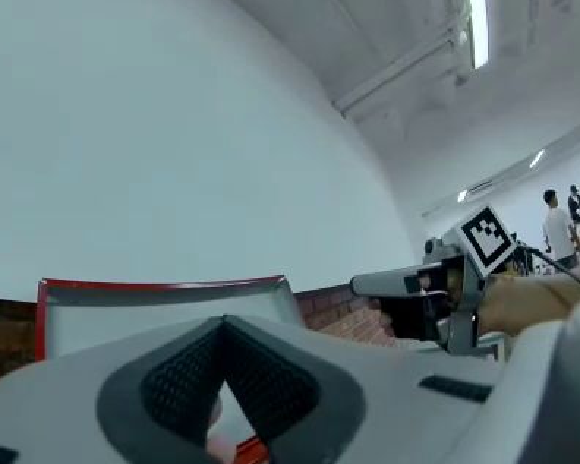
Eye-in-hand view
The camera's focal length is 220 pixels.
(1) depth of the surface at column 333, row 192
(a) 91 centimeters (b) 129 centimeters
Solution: (a) 91 centimeters
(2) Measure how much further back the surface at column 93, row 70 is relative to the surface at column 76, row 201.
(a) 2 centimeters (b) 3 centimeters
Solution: (b) 3 centimeters
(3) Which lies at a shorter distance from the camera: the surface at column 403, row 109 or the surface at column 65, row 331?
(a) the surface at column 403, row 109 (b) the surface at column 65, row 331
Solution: (b) the surface at column 65, row 331
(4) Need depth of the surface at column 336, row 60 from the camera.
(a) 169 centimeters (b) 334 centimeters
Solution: (a) 169 centimeters
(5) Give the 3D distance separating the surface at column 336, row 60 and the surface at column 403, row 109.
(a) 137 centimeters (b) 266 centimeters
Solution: (a) 137 centimeters
